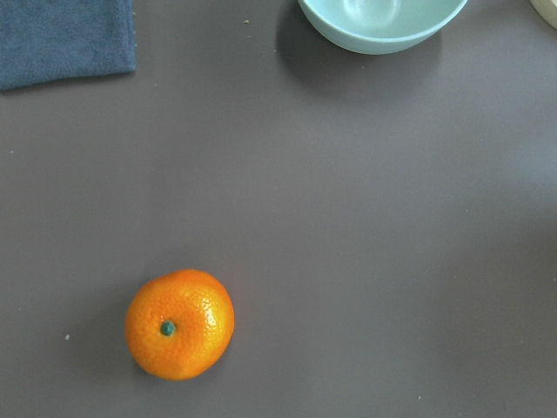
The distance from the camera to pixel column 227, row 16 exceeds that to pixel column 435, row 401 by 5cm.
The range from the camera to pixel column 10, row 79 is 33cm.
From the look of it, pixel column 384, row 168 is 32cm from the camera.
Pixel column 227, row 109 is at a depth of 33cm.
